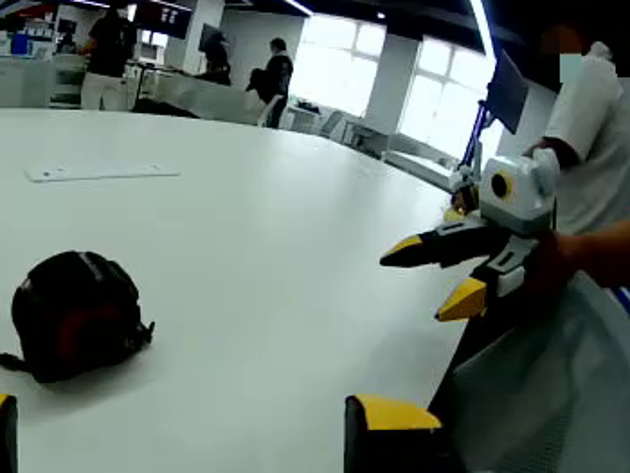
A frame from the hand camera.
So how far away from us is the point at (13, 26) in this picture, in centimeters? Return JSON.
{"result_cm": 400.9}
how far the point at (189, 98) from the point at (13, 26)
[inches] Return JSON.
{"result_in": 205.2}
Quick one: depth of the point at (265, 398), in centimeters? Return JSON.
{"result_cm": 27.6}
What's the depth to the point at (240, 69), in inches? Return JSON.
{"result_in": 273.5}
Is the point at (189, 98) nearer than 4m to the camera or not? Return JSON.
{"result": true}
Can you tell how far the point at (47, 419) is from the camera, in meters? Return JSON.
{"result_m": 0.171}
